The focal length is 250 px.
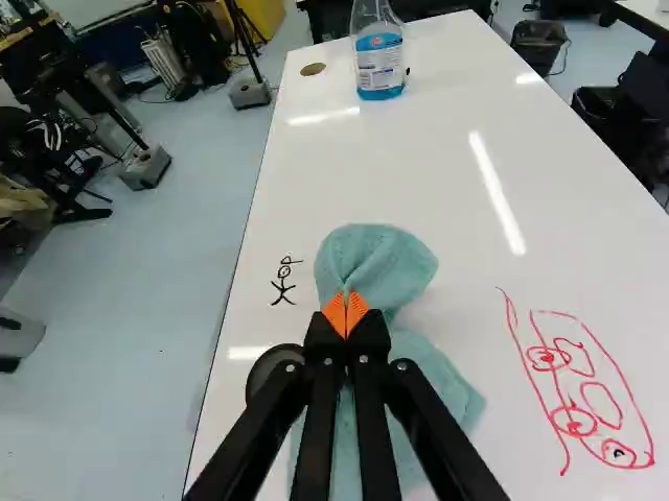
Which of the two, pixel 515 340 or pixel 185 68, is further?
pixel 185 68

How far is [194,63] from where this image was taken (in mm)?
2722

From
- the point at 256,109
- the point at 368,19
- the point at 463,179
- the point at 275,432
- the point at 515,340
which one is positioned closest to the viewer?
the point at 275,432

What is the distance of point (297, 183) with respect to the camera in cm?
46.3

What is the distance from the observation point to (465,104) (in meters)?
0.493

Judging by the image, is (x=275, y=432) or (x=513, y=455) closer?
(x=275, y=432)

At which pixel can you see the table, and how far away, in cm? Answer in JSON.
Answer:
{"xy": [439, 146], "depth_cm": 44.3}

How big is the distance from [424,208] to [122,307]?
1.731m

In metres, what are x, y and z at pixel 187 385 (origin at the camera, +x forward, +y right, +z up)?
(1.079, -0.681, -0.548)

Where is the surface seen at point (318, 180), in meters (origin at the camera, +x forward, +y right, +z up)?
(0.457, -0.047, 0.147)

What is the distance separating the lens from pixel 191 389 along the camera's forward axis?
106.6 centimetres

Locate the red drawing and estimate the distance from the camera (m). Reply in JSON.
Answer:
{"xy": [572, 422], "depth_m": 0.209}

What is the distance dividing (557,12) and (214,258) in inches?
150.29

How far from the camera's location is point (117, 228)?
5.863ft

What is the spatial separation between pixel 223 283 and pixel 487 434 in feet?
4.443

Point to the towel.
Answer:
(377, 259)

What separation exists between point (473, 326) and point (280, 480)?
0.239m

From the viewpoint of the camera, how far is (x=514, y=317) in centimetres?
26.5

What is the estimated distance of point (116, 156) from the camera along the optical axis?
7.389ft

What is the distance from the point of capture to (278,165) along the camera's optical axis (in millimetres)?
504
